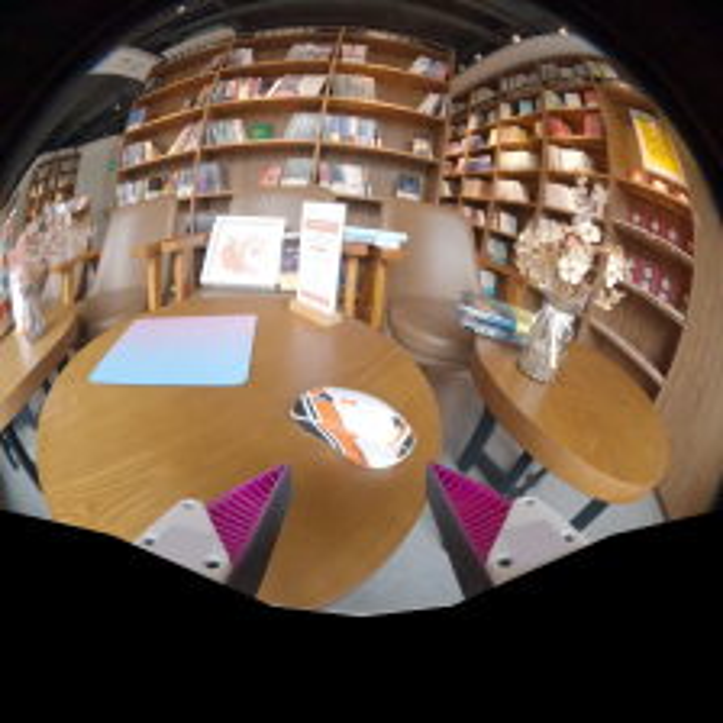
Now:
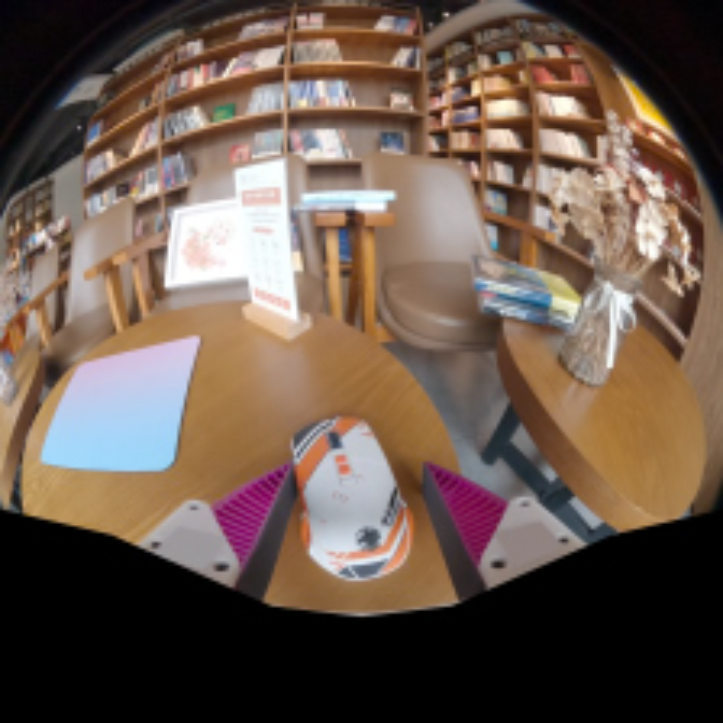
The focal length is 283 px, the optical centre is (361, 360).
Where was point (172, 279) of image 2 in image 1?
[208, 276]
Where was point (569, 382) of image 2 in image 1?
[521, 377]
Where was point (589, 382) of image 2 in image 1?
[536, 378]
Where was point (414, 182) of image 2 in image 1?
[424, 227]
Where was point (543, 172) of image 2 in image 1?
[543, 224]
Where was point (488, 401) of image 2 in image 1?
[468, 424]
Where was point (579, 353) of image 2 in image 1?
[529, 357]
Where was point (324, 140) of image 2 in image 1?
[348, 175]
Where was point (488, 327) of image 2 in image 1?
[468, 346]
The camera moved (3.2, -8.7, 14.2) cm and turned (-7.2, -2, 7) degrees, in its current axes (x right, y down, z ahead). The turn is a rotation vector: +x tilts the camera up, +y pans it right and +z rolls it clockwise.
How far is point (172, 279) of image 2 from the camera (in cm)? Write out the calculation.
Same point in image 1: (208, 276)
Lens distortion: too large to triangulate
Estimated depth ≈ 71.3 cm
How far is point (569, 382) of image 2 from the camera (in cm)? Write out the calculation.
Same point in image 1: (521, 377)
Lens distortion: too large to triangulate
Estimated depth ≈ 28.2 cm
